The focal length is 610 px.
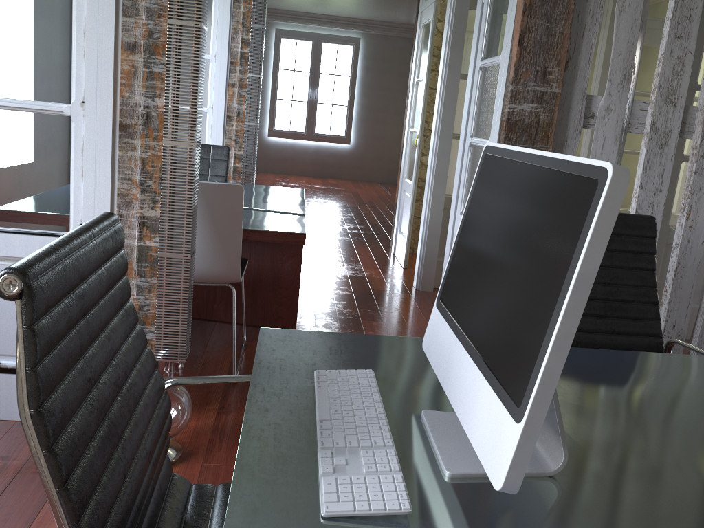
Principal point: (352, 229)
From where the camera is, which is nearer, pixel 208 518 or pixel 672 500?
pixel 672 500

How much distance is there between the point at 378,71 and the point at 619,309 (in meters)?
10.2

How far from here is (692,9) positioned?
2119mm

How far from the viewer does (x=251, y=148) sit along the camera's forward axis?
17.2ft

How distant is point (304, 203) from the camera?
3880 mm

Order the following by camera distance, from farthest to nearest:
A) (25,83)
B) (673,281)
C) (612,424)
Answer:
(673,281), (25,83), (612,424)

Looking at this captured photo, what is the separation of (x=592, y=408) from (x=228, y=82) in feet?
14.7

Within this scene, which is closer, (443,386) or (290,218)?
(443,386)

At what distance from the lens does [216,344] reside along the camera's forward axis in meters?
3.19

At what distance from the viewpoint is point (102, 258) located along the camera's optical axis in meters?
1.00

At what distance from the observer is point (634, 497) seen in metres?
0.89

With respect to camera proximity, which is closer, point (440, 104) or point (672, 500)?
point (672, 500)

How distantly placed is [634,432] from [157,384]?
2.93 feet

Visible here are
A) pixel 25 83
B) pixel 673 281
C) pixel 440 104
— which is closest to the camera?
pixel 25 83

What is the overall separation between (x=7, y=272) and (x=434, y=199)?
388cm

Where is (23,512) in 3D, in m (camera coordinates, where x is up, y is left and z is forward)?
(-0.83, 0.97, 1.80)

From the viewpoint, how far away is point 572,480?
3.02 ft

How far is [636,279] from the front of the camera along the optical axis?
190 centimetres

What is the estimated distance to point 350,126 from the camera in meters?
11.6

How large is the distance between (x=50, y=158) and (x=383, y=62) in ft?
32.9

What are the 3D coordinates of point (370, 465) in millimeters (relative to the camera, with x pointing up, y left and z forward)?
(-341, -26, 880)

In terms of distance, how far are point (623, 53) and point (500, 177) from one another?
56.0 inches

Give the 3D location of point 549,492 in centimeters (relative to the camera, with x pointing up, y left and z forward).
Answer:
(-38, -29, 88)
